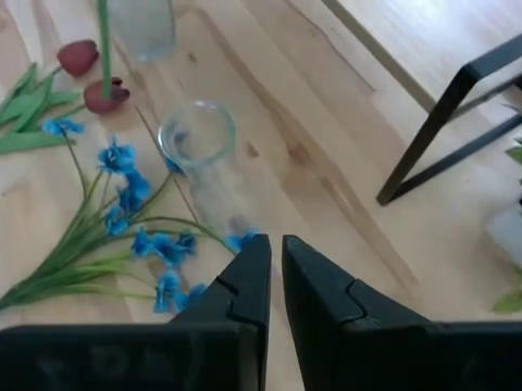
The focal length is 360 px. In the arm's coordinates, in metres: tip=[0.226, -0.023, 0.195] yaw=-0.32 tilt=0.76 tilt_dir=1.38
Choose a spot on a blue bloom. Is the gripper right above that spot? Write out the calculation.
Blue bloom: pixel (116, 156)
Going straight down, the gripper lands at: (292, 306)
Offset right in the image ≈ -0.147 m
Offset up in the image ≈ 0.124 m
Image right, in the arm's axes = (cos(yaw), sin(yaw)) = (cos(-0.32), sin(-0.32)) = (0.949, -0.315)
Image up, in the arm's axes = (-sin(yaw), cos(yaw)) = (0.315, 0.949)
Move = offset right × image right + offset up × image up = -0.147 × (0.949, -0.315) + 0.124 × (0.315, 0.949) = (-0.100, 0.164) m
Goal = tip + move = (0.226, -0.023) + (-0.100, 0.164) = (0.126, 0.141) m
Length of the move = √((-0.100)² + 0.164²) = 0.192 m
Lined up (within 0.02 m)? 0.192 ≥ 0.02, so no
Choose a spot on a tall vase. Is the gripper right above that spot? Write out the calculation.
Tall vase: pixel (144, 22)
Going straight down, the gripper lands at: (292, 306)
Offset right in the image ≈ -0.136 m
Offset up in the image ≈ 0.271 m
Image right, in the arm's axes = (cos(yaw), sin(yaw)) = (cos(-0.32), sin(-0.32)) = (0.949, -0.315)
Image up, in the arm's axes = (-sin(yaw), cos(yaw)) = (0.315, 0.949)
Move = offset right × image right + offset up × image up = -0.136 × (0.949, -0.315) + 0.271 × (0.315, 0.949) = (-0.044, 0.300) m
Goal = tip + move = (0.226, -0.023) + (-0.044, 0.300) = (0.182, 0.277) m
Length of the move = √((-0.044)² + 0.300²) = 0.303 m
Lined up (within 0.02 m)? 0.303 ≥ 0.02, so no
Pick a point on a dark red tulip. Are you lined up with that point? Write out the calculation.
Dark red tulip: pixel (78, 54)
Going straight down, the gripper lands at: (292, 306)
Offset right in the image ≈ -0.226 m
Offset up in the image ≈ 0.270 m
Image right, in the arm's axes = (cos(yaw), sin(yaw)) = (cos(-0.32), sin(-0.32)) = (0.949, -0.315)
Image up, in the arm's axes = (-sin(yaw), cos(yaw)) = (0.315, 0.949)
Move = offset right × image right + offset up × image up = -0.226 × (0.949, -0.315) + 0.270 × (0.315, 0.949) = (-0.129, 0.327) m
Goal = tip + move = (0.226, -0.023) + (-0.129, 0.327) = (0.097, 0.304) m
Length of the move = √((-0.129)² + 0.327²) = 0.352 m
Lined up (within 0.02 m)? 0.352 ≥ 0.02, so no
